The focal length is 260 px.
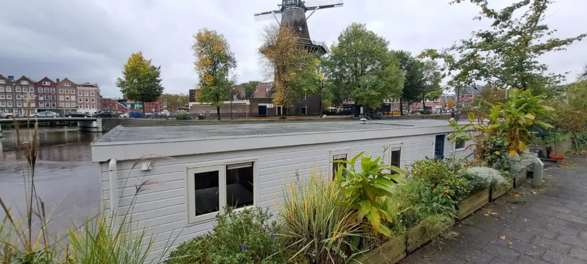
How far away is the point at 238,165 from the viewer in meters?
4.69

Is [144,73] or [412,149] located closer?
[412,149]

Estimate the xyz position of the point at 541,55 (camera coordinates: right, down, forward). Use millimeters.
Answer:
(8243, -2559, 8539)

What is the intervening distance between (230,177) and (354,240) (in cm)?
276

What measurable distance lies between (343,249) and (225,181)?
8.53ft

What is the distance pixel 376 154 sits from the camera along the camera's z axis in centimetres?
690

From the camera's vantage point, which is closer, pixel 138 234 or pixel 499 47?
pixel 138 234

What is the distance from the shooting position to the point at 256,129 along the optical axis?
7348 millimetres

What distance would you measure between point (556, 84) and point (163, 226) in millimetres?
12172

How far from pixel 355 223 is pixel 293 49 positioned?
24910 millimetres

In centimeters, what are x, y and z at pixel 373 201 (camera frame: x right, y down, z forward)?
(76, 66, 245)

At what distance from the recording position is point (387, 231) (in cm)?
242

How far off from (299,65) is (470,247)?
24.4 m

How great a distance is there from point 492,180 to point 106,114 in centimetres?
4796

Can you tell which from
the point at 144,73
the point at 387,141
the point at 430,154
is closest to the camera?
the point at 387,141

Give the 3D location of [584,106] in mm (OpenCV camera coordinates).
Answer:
(12428, -1109, 10938)

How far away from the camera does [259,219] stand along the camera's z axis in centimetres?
251

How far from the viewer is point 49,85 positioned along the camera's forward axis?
222 feet

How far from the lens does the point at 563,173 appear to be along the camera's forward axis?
721 cm

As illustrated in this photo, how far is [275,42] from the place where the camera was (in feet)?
85.7

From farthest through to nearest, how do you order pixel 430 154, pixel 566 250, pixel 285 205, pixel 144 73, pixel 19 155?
pixel 144 73 → pixel 19 155 → pixel 430 154 → pixel 566 250 → pixel 285 205

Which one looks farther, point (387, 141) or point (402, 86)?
point (402, 86)

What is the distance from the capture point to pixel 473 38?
31.5 feet
